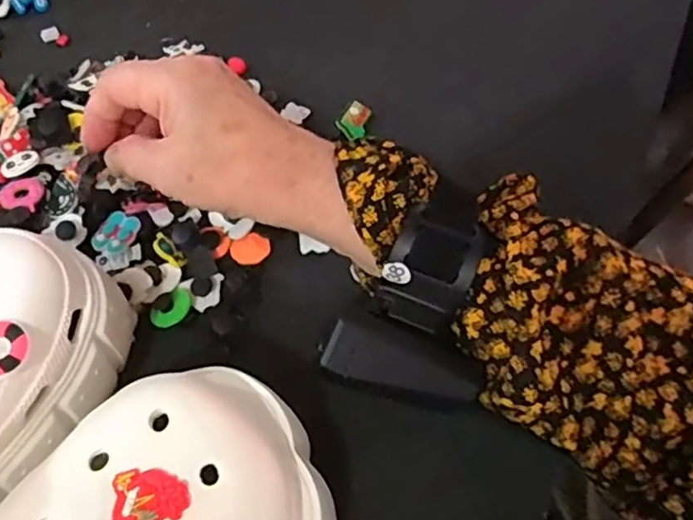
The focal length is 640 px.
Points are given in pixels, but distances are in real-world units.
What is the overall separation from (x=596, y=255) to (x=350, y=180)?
0.104 m

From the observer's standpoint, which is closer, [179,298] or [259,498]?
[259,498]

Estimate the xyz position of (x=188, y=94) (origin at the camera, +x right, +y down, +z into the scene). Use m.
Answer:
(-0.069, -0.072, 0.273)

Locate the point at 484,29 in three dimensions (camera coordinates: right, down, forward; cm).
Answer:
(11.5, -19.8, 57.3)

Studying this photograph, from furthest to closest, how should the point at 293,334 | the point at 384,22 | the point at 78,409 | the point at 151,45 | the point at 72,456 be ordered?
the point at 384,22, the point at 151,45, the point at 293,334, the point at 78,409, the point at 72,456

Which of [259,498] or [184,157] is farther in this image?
[184,157]

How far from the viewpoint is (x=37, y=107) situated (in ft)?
1.239

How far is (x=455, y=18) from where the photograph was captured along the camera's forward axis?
571mm

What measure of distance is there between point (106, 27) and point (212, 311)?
264 millimetres

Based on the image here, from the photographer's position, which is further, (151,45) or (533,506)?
(151,45)

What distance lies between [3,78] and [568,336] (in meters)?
0.401

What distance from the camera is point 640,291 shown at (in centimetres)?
28.0

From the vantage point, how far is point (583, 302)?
276mm

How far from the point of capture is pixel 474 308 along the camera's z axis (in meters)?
0.285

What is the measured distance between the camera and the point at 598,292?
0.277m

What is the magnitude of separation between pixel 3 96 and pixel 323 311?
0.906ft

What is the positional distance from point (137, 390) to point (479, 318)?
0.475ft

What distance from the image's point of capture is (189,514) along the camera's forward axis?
0.215 meters

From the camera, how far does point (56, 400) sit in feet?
0.843

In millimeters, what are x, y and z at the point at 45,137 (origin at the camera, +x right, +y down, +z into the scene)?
(-183, -75, 368)

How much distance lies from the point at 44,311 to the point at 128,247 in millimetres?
102

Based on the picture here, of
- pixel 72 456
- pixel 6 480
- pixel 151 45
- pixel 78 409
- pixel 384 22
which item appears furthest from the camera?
pixel 384 22

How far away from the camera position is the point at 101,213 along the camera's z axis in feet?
1.178
